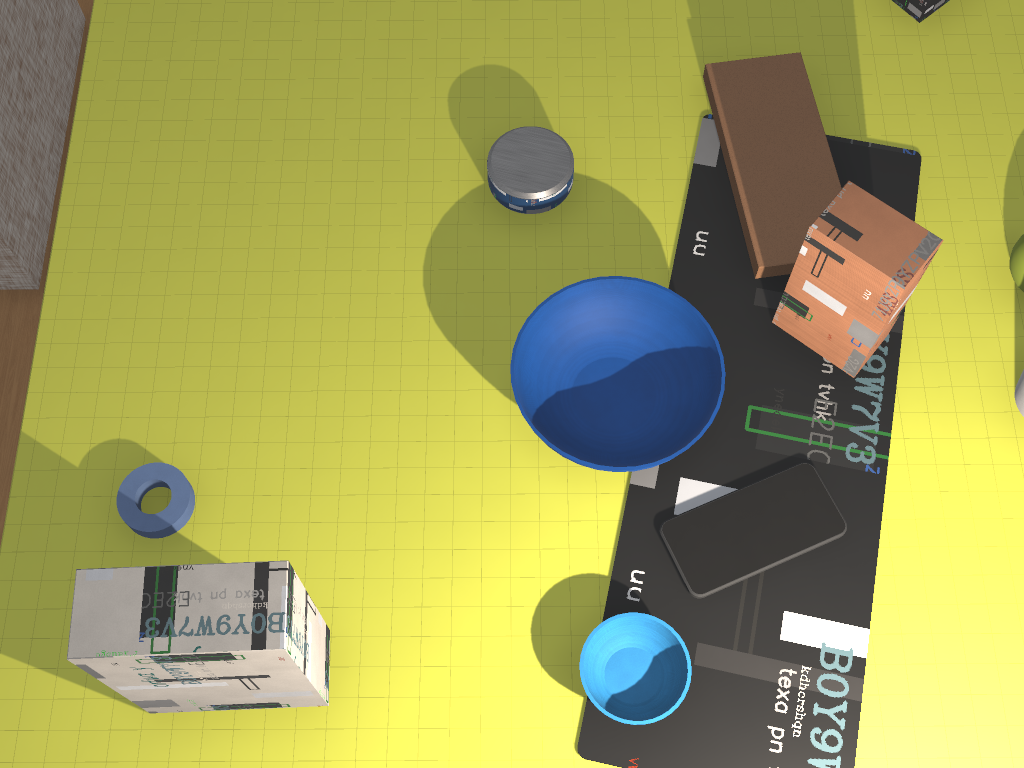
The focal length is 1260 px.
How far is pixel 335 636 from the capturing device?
42.02 inches

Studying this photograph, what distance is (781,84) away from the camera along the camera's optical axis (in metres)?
1.270

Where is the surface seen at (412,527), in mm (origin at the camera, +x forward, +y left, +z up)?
(1107, 88, -126)

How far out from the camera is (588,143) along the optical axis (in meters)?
1.273

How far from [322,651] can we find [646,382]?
37.8 cm

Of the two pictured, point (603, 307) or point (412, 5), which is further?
point (412, 5)

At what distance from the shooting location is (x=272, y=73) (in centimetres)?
131.2

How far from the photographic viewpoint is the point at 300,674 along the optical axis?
0.925m

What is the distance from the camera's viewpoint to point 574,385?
115.4cm

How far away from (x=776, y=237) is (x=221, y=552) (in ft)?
1.932

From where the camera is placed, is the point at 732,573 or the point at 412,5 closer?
the point at 732,573

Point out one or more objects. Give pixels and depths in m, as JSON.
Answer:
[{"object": "phone", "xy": [752, 529], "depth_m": 1.092}, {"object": "box", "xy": [772, 154], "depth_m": 1.236}]

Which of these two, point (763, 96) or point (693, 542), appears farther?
point (763, 96)

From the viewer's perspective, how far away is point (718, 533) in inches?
42.93

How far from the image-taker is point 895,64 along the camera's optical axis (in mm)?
1311

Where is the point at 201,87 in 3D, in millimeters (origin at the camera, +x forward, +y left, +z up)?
(1306, 322, 308)

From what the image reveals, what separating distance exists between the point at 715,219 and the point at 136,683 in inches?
26.82

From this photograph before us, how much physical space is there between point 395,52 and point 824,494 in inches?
25.00
